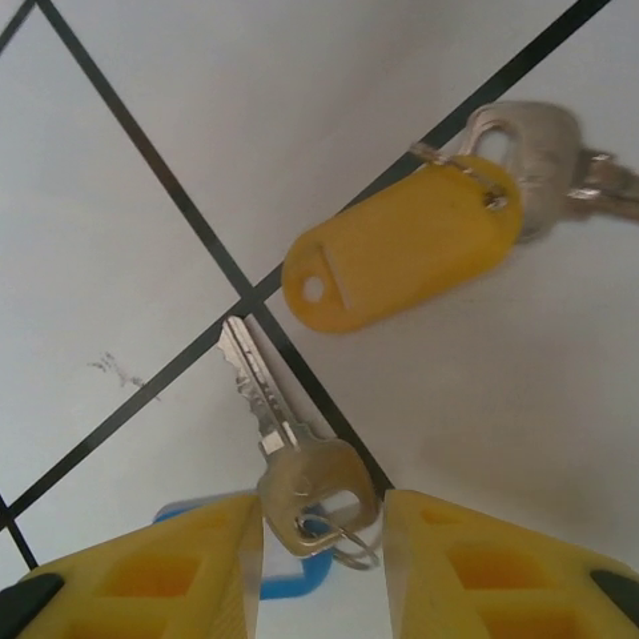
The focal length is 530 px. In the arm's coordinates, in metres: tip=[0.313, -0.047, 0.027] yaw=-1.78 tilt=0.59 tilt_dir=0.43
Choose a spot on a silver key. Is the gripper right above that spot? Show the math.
Silver key: pixel (292, 446)
Where the gripper would land: (349, 493)
Error right in the image ~ -0.013 m
Error up in the image ~ 0.008 m
Image right, in the arm's axes = (cos(yaw), sin(yaw)) = (cos(-1.78), sin(-1.78)) = (-0.208, -0.978)
Image up, in the arm's axes = (-sin(yaw), cos(yaw)) = (0.978, -0.208)
Move = error right * image right + error up * image up = -0.013 * (-0.208, -0.978) + 0.008 * (0.978, -0.208) = (0.011, 0.011) m
New position = tip + move = (0.313, -0.047) + (0.011, 0.011) = (0.324, -0.036) m
Length of the move = sqrt(0.011**2 + 0.011**2) = 0.016 m
Lined up (within 0.02 m)? 0.016 < 0.02, so yes
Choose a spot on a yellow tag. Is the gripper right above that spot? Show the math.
Yellow tag: pixel (405, 245)
Where the gripper would land: (349, 493)
Error right in the image ~ 0.012 m
Error up in the image ~ 0.049 m
Image right, in the arm's axes = (cos(yaw), sin(yaw)) = (cos(-1.78), sin(-1.78)) = (-0.208, -0.978)
Image up, in the arm's axes = (-sin(yaw), cos(yaw)) = (0.978, -0.208)
Move = error right * image right + error up * image up = 0.012 * (-0.208, -0.978) + 0.049 * (0.978, -0.208) = (0.045, -0.022) m
New position = tip + move = (0.313, -0.047) + (0.045, -0.022) = (0.358, -0.069) m
Length of the move = sqrt(0.045**2 + (-0.022)**2) = 0.050 m
Lined up (within 0.02 m)? 0.050 >= 0.02, so no
